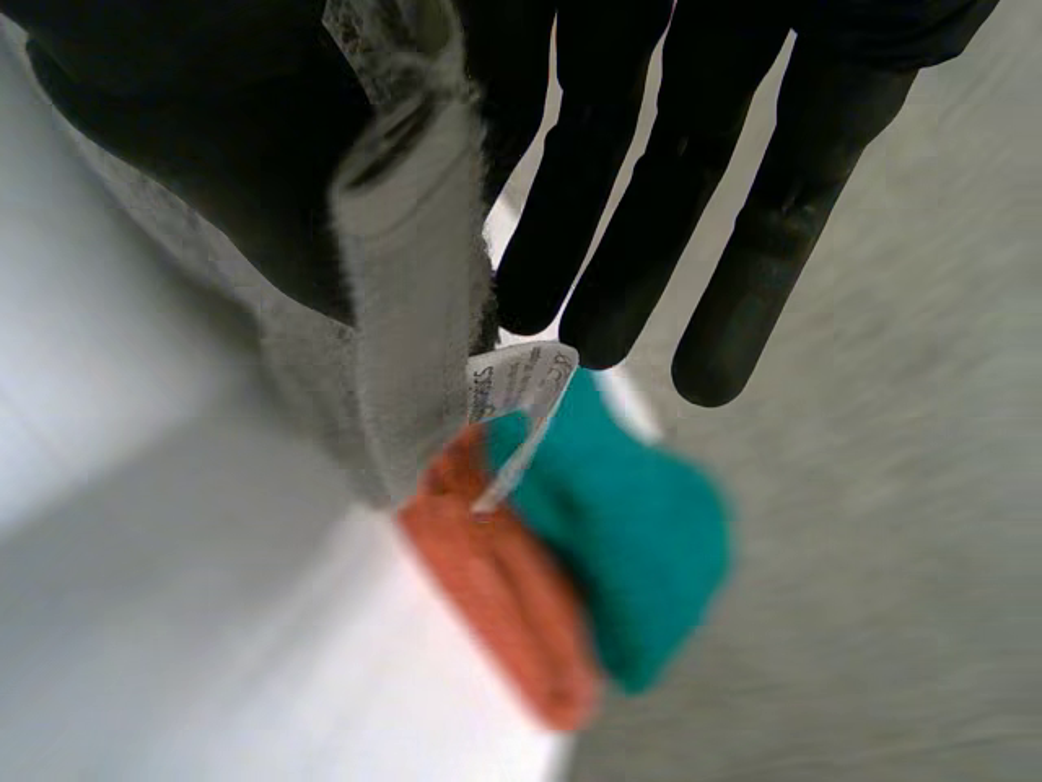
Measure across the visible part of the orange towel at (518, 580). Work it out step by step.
Physical size ≈ 5.8 cm
Edges: (462, 614), (553, 560)
Size in the image = √((553 − 462)² + (614 − 560)²) = 106 px
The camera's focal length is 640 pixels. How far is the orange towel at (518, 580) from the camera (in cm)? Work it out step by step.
Depth = focal length × physical size / size in the image = 640 × 5.8 / 106 = 35.0 cm
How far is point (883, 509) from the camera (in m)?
0.705
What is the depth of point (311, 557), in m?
0.298
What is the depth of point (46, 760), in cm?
19.6
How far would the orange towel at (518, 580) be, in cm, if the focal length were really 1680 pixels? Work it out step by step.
Depth = focal length × physical size / size in the image = 1680 × 5.8 / 106 = 91.9 cm
